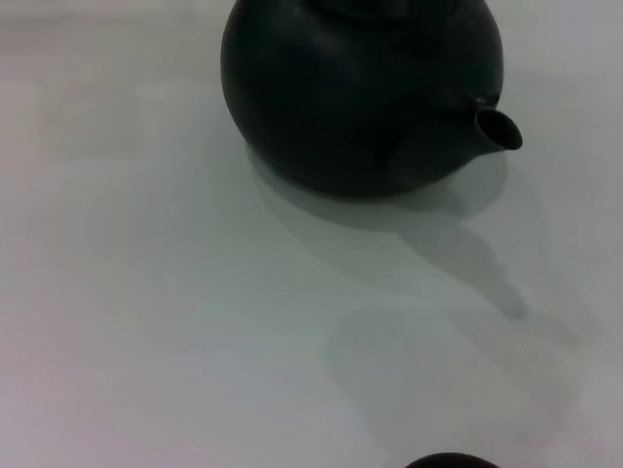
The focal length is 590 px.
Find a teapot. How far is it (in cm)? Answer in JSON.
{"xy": [362, 97], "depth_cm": 21.8}
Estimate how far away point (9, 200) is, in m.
0.25
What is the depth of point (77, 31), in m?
0.34
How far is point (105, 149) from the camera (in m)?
0.28
